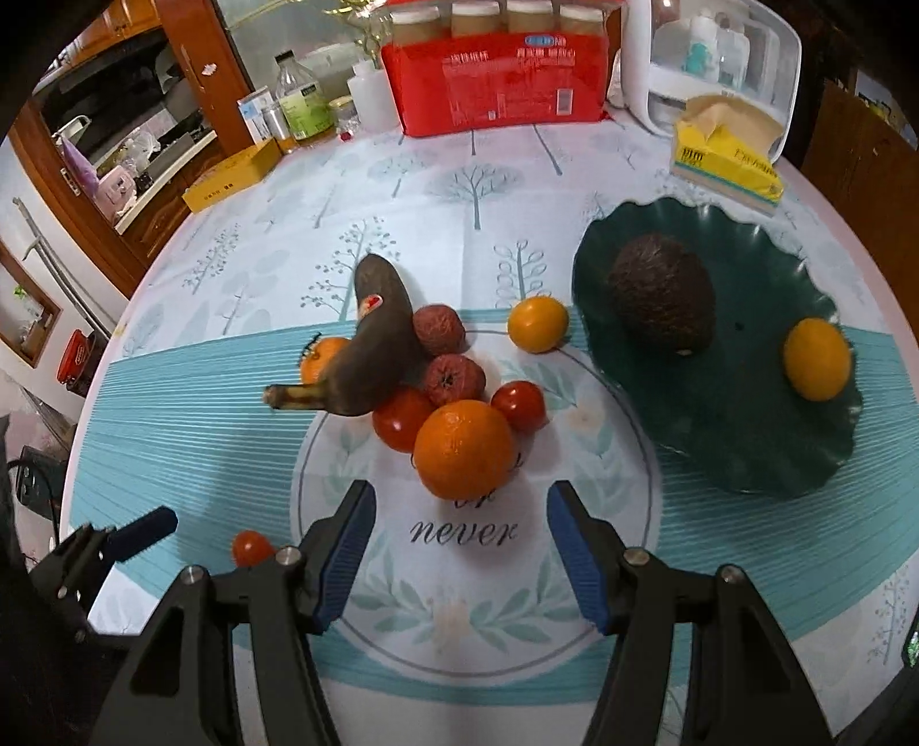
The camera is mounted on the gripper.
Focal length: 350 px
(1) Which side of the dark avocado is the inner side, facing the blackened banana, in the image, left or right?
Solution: left
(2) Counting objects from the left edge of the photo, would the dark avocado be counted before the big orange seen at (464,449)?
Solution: no
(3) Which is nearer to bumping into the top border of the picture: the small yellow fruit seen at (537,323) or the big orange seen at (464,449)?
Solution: the small yellow fruit
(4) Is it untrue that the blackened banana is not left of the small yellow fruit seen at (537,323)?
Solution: yes
